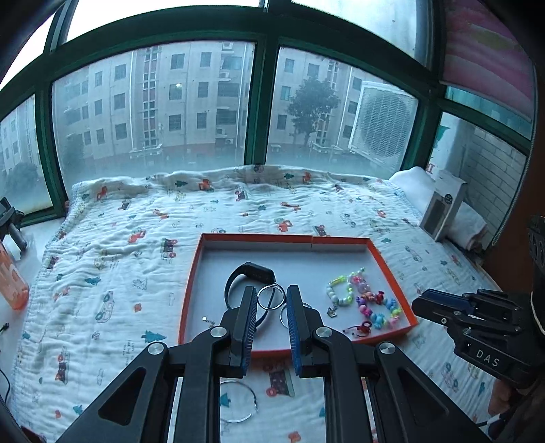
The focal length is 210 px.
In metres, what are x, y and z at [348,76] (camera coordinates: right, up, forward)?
(0.215, 0.457, 0.438)

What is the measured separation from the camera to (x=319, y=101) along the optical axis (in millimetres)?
478

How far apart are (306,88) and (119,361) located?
26.02 inches

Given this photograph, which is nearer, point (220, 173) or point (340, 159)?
point (220, 173)

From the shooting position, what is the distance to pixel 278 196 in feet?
1.61

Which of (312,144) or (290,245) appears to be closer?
(290,245)

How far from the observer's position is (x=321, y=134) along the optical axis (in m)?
0.55

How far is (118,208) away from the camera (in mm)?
381

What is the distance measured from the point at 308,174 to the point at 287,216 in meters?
0.20

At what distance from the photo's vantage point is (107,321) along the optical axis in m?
0.20

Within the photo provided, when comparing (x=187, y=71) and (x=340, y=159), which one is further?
(x=340, y=159)

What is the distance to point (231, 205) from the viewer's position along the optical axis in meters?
0.44

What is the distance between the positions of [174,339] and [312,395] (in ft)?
0.56

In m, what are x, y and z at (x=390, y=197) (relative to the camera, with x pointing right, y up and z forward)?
(0.374, 0.124, 0.584)

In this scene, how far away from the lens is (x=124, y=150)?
40.6cm

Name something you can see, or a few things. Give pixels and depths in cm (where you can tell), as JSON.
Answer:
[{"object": "black band", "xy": [250, 272]}, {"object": "orange tray", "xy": [364, 260], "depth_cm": 35.7}, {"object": "small earring", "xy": [205, 319], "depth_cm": 23.7}, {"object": "silver bangle", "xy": [271, 297]}, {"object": "printed blanket", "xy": [112, 259], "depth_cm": 28.6}]

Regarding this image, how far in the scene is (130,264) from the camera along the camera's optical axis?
0.935 ft

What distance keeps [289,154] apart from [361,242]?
0.33 m
